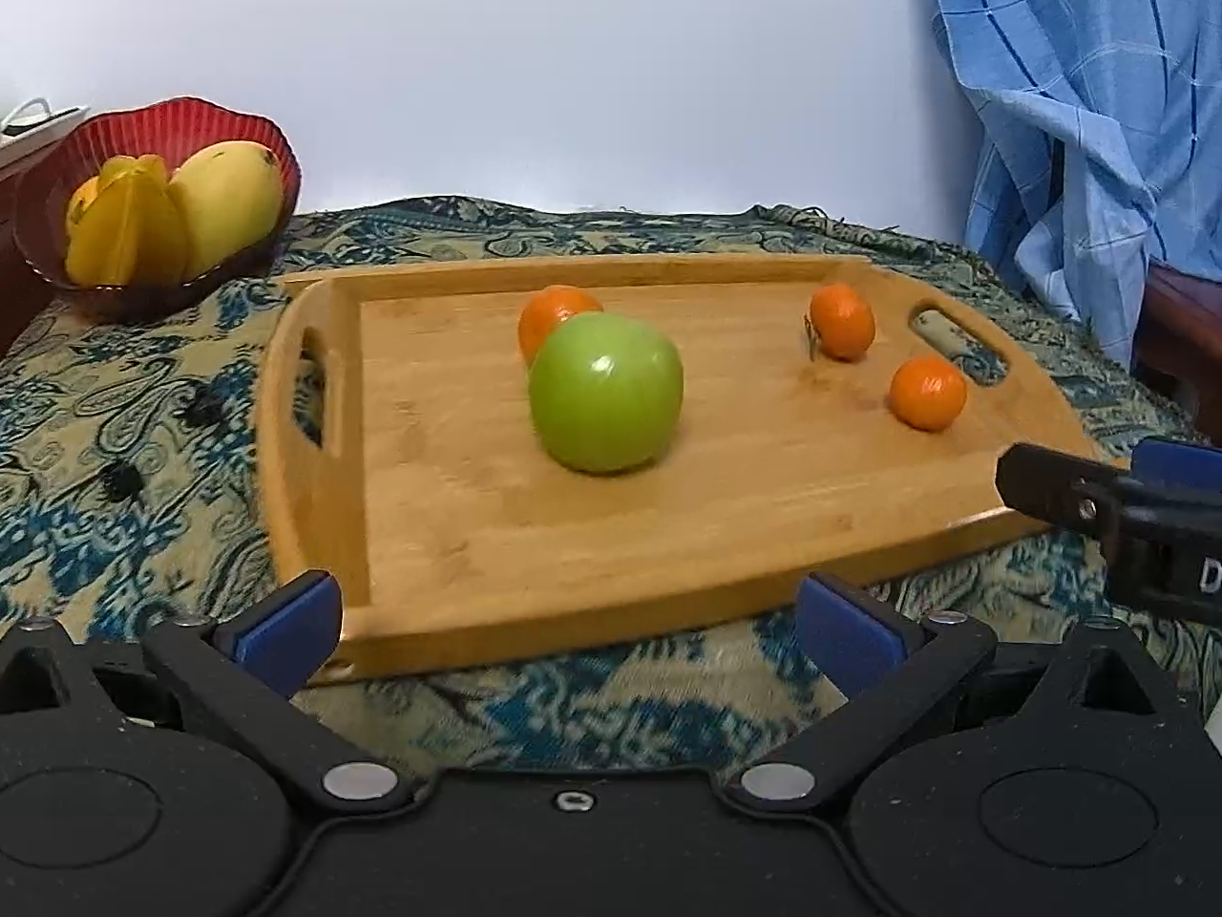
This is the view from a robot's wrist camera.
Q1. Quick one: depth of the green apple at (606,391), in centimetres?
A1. 25.4 centimetres

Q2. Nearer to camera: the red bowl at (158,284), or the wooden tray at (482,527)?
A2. The wooden tray

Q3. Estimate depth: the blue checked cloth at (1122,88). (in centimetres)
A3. 55.8 centimetres

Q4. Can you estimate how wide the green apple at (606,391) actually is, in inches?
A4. 2.3 inches

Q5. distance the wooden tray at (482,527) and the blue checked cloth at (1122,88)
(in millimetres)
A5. 815 millimetres

